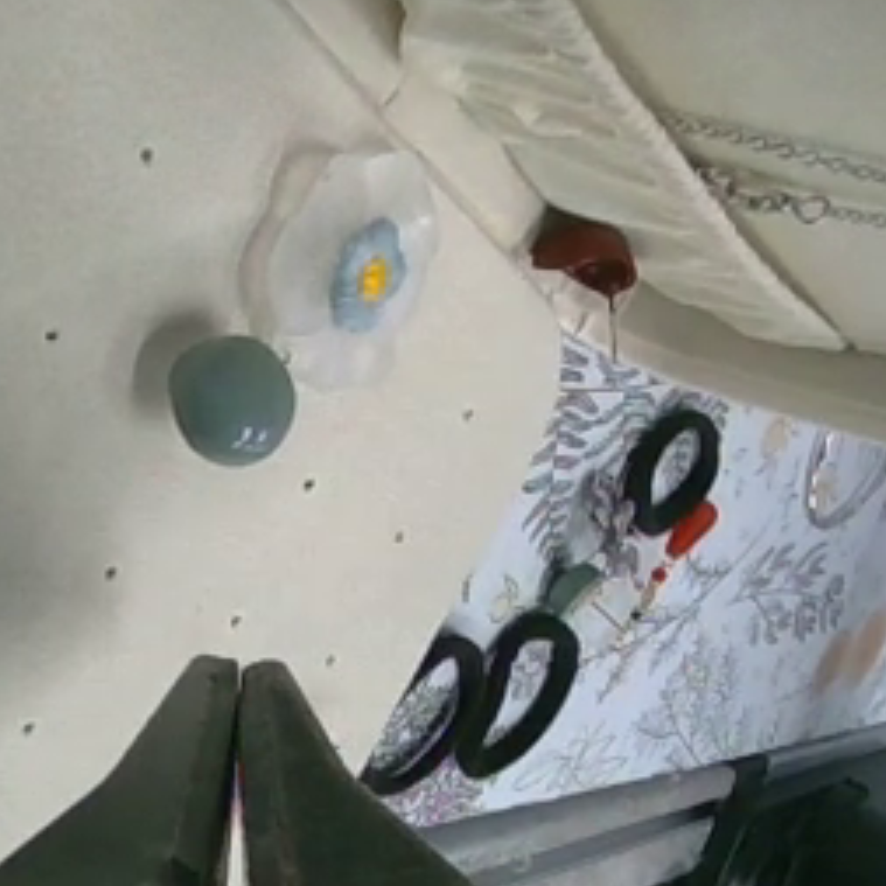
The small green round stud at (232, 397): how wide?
1.4 cm
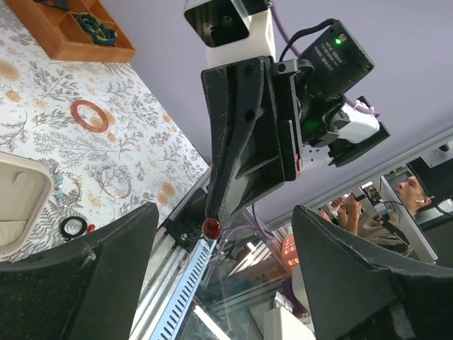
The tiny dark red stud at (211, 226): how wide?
1.1 cm
